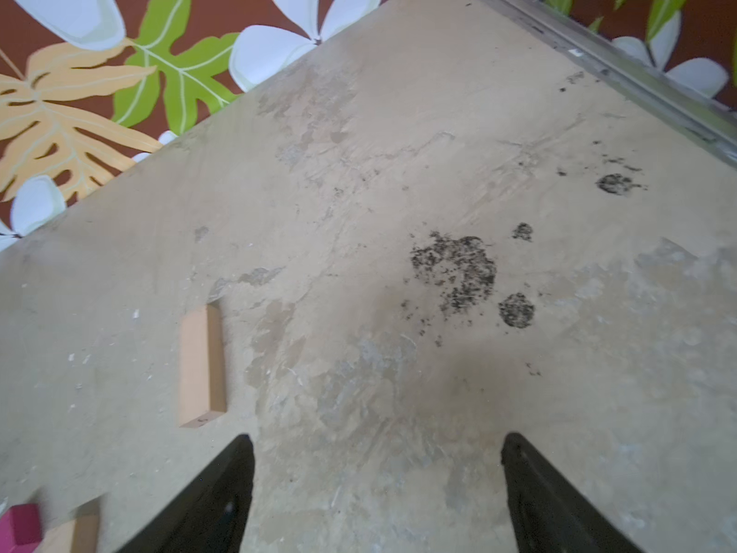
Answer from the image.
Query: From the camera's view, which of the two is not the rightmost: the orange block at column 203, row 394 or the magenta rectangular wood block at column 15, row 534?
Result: The magenta rectangular wood block
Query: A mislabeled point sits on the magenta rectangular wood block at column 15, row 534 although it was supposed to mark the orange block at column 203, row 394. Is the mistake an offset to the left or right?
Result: Left
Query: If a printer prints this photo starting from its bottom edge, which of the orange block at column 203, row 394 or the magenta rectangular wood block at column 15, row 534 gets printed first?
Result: The magenta rectangular wood block
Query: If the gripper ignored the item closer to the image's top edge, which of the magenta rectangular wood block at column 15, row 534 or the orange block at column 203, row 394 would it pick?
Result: The magenta rectangular wood block
